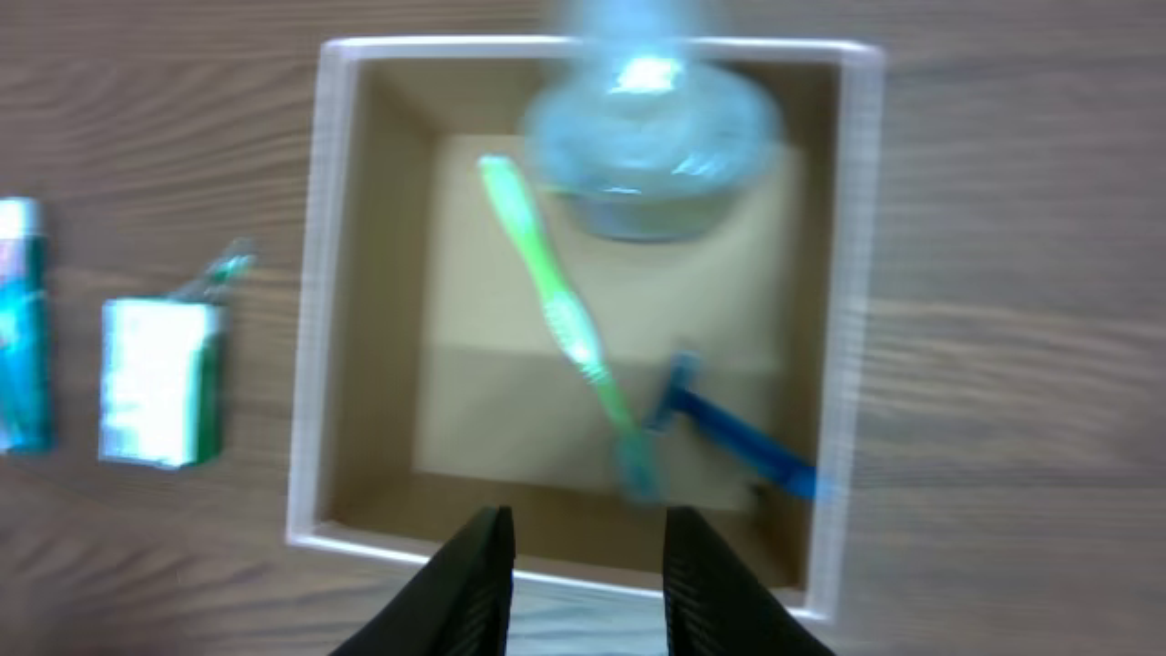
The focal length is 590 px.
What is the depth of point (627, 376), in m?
0.299
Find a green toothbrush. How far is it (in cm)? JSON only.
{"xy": [565, 312], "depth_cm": 30.4}
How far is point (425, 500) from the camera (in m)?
0.285
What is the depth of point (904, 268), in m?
0.281
